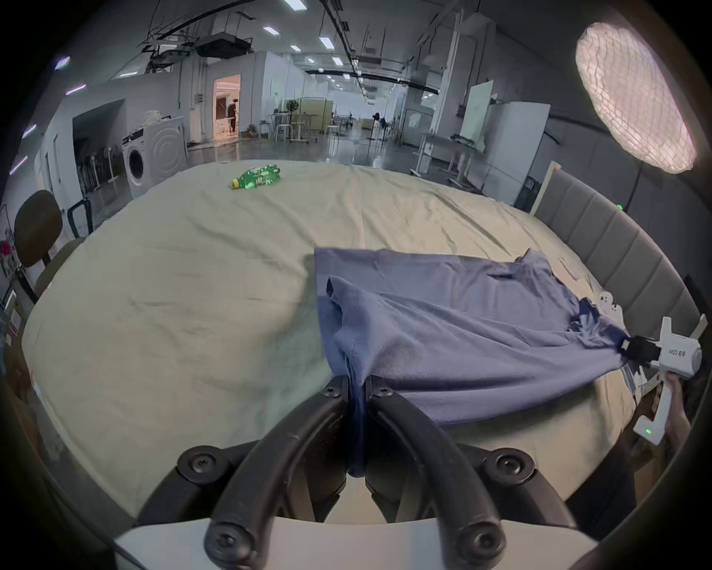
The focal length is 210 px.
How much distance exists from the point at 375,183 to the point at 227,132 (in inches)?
290.51

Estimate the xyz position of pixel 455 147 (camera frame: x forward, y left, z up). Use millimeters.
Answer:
(2502, -1478, 2080)

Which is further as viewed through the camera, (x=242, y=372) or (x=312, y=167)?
(x=312, y=167)

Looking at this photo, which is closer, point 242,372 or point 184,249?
point 242,372

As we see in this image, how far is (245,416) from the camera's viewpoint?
0.156 meters

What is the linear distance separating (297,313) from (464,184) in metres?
4.102

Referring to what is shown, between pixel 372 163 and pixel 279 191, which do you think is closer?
pixel 279 191

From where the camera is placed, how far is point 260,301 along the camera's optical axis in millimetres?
253

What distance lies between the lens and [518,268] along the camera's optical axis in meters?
0.380

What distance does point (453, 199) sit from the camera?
722 mm

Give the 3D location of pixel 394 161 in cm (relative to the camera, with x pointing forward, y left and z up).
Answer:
(372.5, -75.9, 249.0)

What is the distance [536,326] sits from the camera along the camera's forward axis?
270mm

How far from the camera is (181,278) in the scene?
0.841 ft

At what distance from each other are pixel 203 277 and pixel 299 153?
407.5cm

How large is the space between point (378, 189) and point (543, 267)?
0.524m

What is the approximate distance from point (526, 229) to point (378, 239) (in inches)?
30.39

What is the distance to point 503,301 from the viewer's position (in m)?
0.309

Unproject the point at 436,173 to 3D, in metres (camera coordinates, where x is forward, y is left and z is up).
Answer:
(3.524, -1.537, 2.161)

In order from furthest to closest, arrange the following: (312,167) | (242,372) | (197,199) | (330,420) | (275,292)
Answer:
1. (312,167)
2. (197,199)
3. (275,292)
4. (242,372)
5. (330,420)

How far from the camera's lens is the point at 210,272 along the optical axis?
27.5 centimetres

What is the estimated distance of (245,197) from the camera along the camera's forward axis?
48.1cm

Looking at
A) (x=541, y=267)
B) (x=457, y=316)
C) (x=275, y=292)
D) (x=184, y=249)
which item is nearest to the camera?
(x=457, y=316)

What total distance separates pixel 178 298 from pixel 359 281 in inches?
10.42
